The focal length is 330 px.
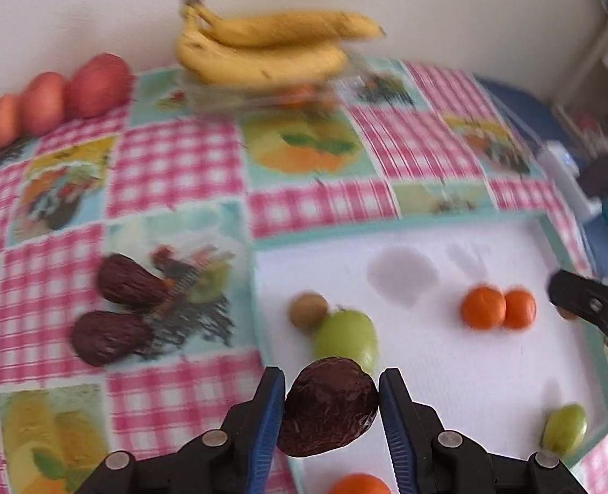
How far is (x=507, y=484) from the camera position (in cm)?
5.1

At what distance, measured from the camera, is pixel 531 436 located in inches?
7.25

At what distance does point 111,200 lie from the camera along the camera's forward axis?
0.816 feet

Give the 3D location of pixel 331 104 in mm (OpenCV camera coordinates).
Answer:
(25, -146, 313)

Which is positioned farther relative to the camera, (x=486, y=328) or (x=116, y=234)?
(x=116, y=234)

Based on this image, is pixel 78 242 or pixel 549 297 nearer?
pixel 549 297

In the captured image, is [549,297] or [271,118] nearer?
[549,297]

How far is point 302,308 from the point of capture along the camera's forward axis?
0.201 m

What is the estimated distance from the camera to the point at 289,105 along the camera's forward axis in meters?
0.317

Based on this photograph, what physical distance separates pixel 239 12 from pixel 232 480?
444 mm

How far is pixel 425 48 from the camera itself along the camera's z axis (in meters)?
0.414

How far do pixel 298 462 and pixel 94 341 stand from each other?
0.148 m

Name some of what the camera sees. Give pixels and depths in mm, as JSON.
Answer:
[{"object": "dark avocado", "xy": [329, 407], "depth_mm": 102}]

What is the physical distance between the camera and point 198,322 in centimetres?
21.2

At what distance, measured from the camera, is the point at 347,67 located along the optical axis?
0.298 metres

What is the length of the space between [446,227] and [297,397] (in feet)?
0.675

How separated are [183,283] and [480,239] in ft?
0.827

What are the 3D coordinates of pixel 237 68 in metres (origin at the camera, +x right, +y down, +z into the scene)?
(-0.060, -0.158, 0.256)
